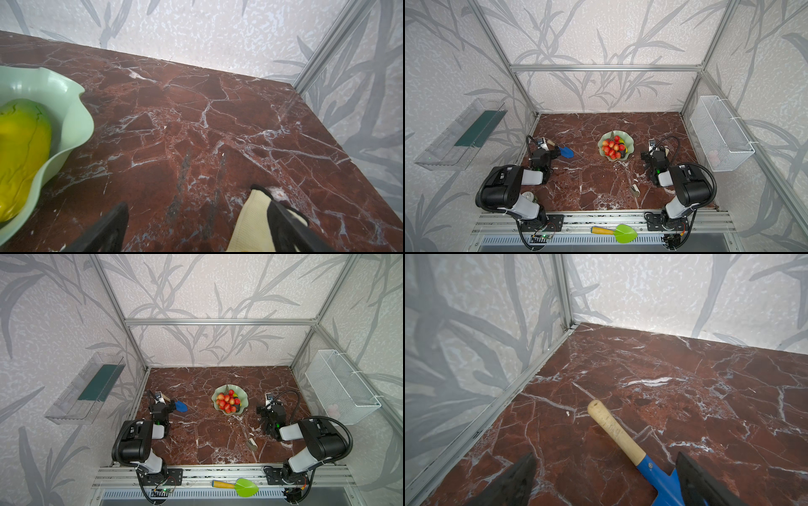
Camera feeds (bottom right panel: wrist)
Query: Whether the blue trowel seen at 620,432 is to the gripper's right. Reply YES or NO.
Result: YES.
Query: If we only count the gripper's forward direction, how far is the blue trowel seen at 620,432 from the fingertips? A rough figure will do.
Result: 0.06 meters forward.
